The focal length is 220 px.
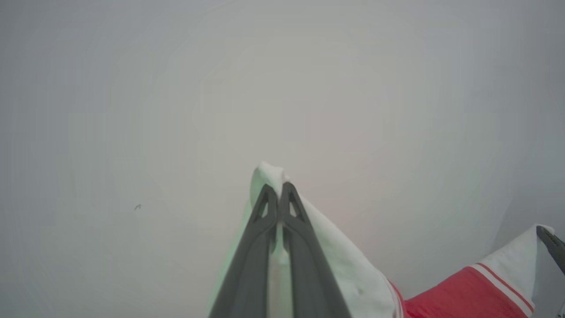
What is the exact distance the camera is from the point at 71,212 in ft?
0.840

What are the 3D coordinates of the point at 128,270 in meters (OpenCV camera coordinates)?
(-0.192, 0.150, 0.263)

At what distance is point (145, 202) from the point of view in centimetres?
26.9

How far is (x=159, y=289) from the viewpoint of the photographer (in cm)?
28.1

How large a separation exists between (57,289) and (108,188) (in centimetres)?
15.1

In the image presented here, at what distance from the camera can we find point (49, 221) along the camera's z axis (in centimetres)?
26.3

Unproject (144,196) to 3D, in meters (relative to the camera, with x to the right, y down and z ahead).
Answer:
(-0.174, 0.057, 0.271)

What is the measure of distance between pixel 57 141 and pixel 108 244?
158 millimetres

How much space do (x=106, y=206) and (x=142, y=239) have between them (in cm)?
6.0

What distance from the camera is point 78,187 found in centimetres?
26.2

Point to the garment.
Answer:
[349,269]

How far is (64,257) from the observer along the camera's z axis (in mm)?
254

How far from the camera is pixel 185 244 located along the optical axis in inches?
11.35

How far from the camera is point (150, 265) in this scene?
270 mm
